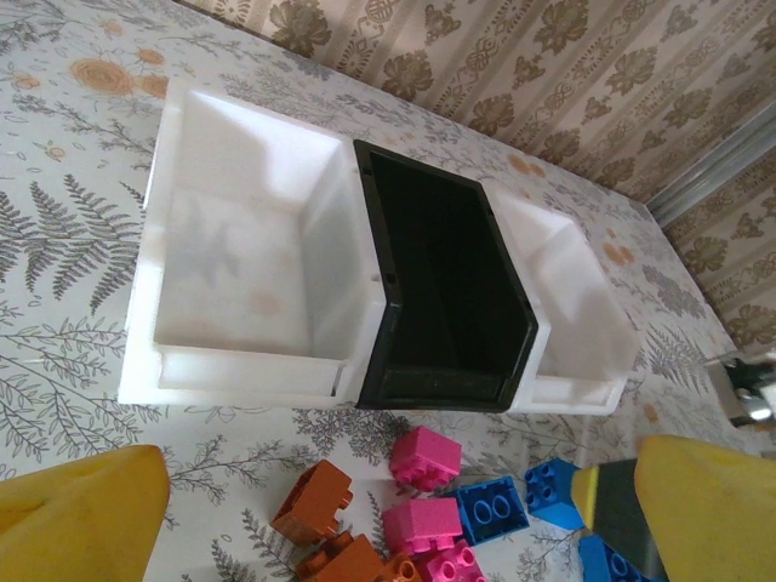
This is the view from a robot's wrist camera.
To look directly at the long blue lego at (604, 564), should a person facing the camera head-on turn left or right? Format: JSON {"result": "left"}
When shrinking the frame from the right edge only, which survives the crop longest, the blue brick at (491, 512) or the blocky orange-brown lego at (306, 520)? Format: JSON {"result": "the blocky orange-brown lego"}
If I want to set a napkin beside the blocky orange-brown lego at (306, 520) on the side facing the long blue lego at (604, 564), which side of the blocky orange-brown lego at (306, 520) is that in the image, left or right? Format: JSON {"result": "right"}
